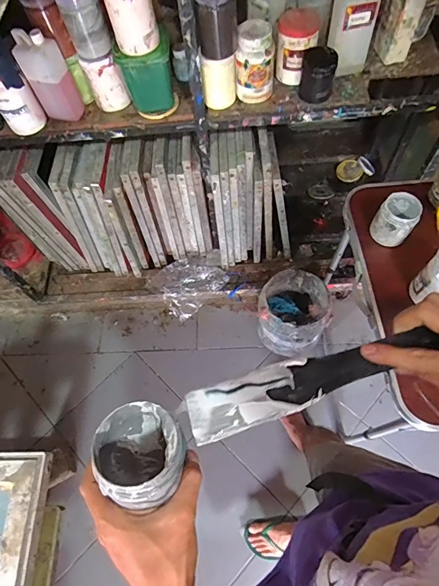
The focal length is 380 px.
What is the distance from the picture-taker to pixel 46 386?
1.513m

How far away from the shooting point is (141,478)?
0.362 metres

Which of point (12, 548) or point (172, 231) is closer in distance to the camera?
point (12, 548)

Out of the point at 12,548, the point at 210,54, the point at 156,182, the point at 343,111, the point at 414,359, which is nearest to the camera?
the point at 414,359

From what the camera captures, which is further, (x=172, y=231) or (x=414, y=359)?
(x=172, y=231)

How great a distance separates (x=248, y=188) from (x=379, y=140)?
0.854 meters

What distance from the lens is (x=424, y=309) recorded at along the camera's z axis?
0.327 m

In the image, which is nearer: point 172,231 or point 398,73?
point 398,73

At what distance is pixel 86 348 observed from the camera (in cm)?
157.7

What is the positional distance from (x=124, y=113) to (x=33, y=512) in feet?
3.066

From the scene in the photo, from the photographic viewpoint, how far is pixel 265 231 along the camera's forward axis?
1365mm

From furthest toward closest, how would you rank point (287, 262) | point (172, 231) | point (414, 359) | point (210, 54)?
point (287, 262) > point (172, 231) > point (210, 54) > point (414, 359)

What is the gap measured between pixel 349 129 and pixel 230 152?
0.953 metres

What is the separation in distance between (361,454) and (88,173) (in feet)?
3.244

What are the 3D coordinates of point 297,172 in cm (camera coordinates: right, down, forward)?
(37.7, -58.0, 182.0)

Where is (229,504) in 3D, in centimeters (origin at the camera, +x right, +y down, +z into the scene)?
(3.4, 72.4, 129.6)

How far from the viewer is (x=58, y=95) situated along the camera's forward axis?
960 millimetres

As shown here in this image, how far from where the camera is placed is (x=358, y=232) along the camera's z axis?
3.002 ft

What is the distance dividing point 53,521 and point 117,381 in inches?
41.02

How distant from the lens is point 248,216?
1.301 m

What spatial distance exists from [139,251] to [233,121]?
0.638m

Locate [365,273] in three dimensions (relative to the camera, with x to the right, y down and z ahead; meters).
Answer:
(0.329, -0.045, 0.856)

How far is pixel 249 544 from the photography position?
121.3 centimetres
